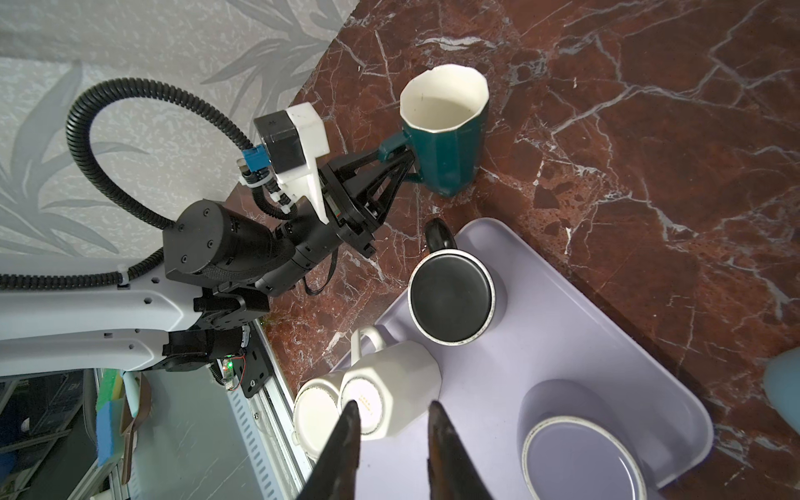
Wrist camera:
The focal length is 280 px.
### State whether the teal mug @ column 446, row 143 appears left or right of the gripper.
Right.

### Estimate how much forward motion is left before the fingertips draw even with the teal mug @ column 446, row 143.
21.2 centimetres.

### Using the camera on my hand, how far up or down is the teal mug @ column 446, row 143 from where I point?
Up 5.6 centimetres.

